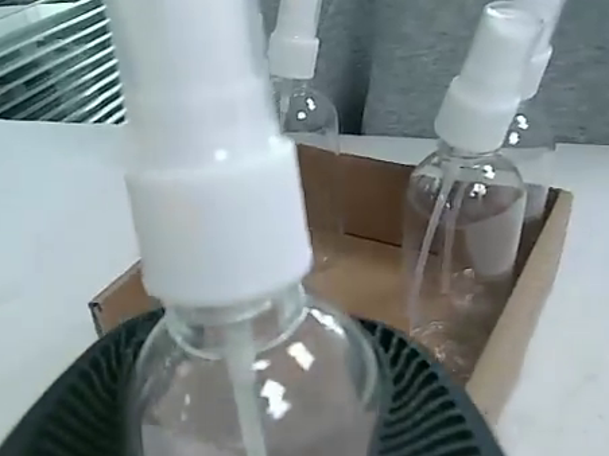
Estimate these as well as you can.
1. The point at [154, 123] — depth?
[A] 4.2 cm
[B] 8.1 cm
[B]
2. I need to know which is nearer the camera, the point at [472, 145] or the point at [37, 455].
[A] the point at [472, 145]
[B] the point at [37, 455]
[B]
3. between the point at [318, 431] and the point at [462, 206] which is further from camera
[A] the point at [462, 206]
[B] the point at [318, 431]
[A]
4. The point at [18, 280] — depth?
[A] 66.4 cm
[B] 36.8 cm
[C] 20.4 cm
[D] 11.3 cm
[B]
